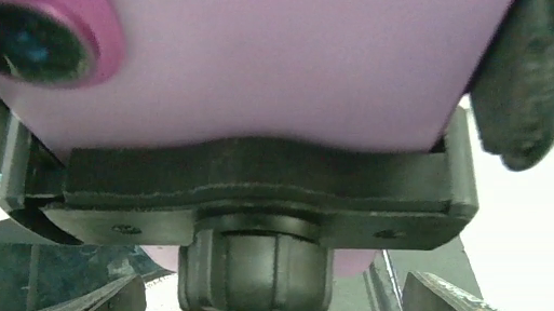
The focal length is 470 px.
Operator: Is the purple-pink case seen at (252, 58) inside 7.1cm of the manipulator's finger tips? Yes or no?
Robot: No.
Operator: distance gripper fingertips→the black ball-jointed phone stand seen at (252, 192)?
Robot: About 0.08m straight-line.
